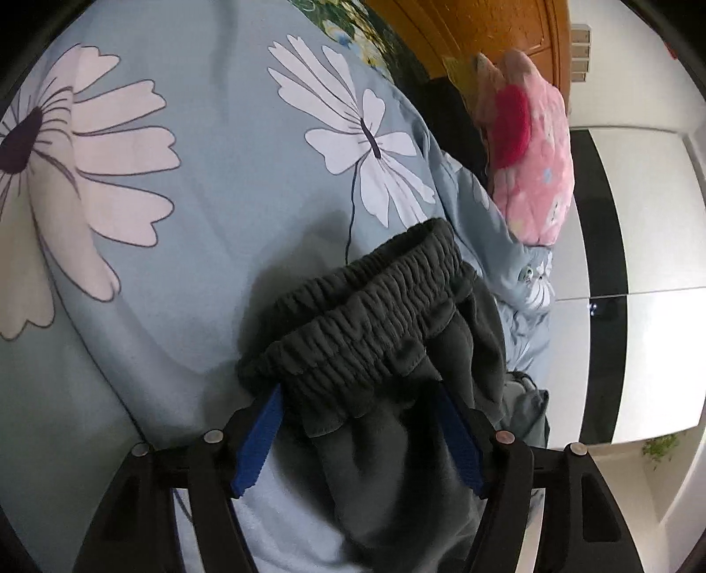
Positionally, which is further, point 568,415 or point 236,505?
point 568,415

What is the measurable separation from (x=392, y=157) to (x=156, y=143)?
236mm

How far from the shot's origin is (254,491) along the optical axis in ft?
0.33

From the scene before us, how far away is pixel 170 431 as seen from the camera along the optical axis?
0.08m

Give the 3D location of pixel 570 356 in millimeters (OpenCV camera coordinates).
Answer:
(1294, 283, 1255)

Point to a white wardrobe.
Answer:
[652,211]

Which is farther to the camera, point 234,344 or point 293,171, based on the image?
point 293,171

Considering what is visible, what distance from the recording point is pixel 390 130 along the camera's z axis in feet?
0.84

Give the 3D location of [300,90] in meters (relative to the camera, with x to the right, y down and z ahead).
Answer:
(-0.041, -0.159, 0.146)

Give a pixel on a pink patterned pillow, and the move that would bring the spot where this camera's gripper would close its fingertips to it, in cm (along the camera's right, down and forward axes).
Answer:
(538, 167), offset (29.8, -26.8, 19.7)

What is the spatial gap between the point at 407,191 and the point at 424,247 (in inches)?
7.22

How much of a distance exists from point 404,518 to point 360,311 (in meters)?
0.11

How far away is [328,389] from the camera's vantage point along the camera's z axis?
0.10m

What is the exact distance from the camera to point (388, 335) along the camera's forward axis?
0.357 ft

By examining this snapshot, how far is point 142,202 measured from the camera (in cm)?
7.2

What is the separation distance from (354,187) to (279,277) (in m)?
0.10

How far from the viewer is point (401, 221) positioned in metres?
0.25

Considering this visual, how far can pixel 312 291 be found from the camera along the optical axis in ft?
0.38

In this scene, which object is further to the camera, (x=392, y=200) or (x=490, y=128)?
(x=490, y=128)

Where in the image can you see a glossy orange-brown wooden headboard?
(493, 31)

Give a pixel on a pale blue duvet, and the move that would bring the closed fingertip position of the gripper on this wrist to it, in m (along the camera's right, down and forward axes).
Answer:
[212,229], offset (-0.061, -0.069, -0.030)
